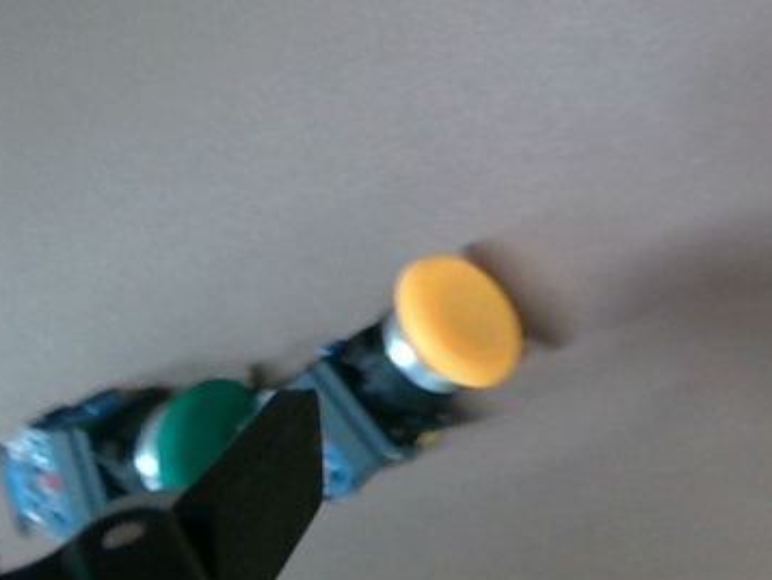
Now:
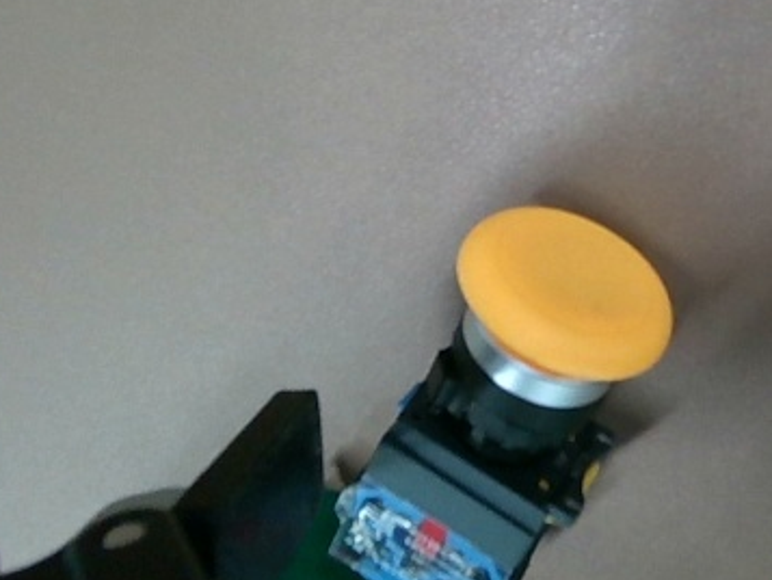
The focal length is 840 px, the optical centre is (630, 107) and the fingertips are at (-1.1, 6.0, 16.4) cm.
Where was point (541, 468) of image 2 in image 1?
[403, 422]
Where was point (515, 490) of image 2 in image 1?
[382, 430]
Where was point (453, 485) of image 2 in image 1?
[341, 413]
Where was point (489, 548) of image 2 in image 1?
[349, 460]
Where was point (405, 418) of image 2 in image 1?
[325, 361]
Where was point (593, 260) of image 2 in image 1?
[478, 309]
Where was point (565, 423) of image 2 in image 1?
[426, 400]
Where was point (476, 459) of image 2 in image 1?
[363, 401]
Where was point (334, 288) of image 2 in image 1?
[300, 254]
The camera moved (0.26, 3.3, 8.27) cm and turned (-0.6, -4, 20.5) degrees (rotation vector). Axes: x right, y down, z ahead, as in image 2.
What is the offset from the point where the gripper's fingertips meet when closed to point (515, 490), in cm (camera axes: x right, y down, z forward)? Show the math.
In image 1: (382, 430)
Lens distortion: small
With the camera's turn undone = (382, 430) rotated by (0.6, 4, -20.5) degrees = (568, 471)
Shift in x = 568 - 515 = 53 px
Pixels from centre = 568 - 630 = -62 px
Depth = (focal length * move right - pixels from centre * move ahead) / shift = (840 * 0.26 - (-62) * 8.27) / 53 = (218.4 - (-512.74)) / 53 = 731.14 / 53 = 13.8 cm
Right of the camera = (x - centre x) * depth / focal length = (515 - 630) * 13.8 / 840 = -1.9 cm
Down from the camera = (y - centre y) * depth / focal length = (490 - 107) * 13.8 / 840 = 6.3 cm
Offset = (right, down, depth) - fingertips = (-1.9, 6.3, 13.8) - (-1.1, 6.0, 16.4) = (-0.8, 0.3, -2.6) cm
Between the fingers? maybe
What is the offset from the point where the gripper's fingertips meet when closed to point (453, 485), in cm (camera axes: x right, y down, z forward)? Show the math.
In image 1: (341, 413)
Lens distortion: small
With the camera's turn undone = (341, 413) rotated by (0.6, 4, -20.5) degrees = (525, 468)
Shift in x = 525 - 453 = 72 px
Pixels from centre = 525 - 630 = -105 px
Depth = (focal length * move right - pixels from centre * move ahead) / shift = (840 * 0.26 - (-105) * 8.27) / 72 = (218.4 - (-868.35)) / 72 = 1086.75 / 72 = 15.1 cm
Right of the camera = (x - centre x) * depth / focal length = (453 - 630) * 15.1 / 840 = -3.2 cm
Down from the camera = (y - centre y) * depth / focal length = (485 - 107) * 15.1 / 840 = 6.8 cm
Offset = (right, down, depth) - fingertips = (-3.2, 6.8, 15.1) - (-1.1, 6.0, 16.4) = (-2.1, 0.8, -1.3) cm
Between the fingers? maybe
